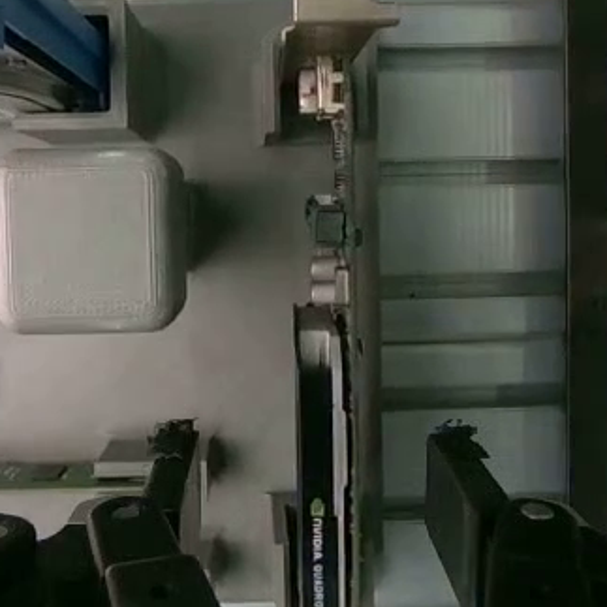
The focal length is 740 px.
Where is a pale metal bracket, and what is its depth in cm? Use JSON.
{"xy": [329, 29], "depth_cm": 13.8}
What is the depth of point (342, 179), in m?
0.180
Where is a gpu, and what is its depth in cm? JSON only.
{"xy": [326, 395], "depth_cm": 17.9}
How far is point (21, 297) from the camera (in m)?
0.113
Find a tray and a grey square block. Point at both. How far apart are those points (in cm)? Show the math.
Tray: at (230, 149), depth: about 25.3 cm
Grey square block: at (89, 237), depth: about 11.2 cm
Gap in the image plane: about 3.2 cm
Depth gap = 25.3 - 11.2 = 14.1 cm
Distance = sqrt(gap in the image plane^2 + depth gap^2) = sqrt(3.2^2 + 14.1^2) = 14.5 cm
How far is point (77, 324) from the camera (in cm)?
11.4
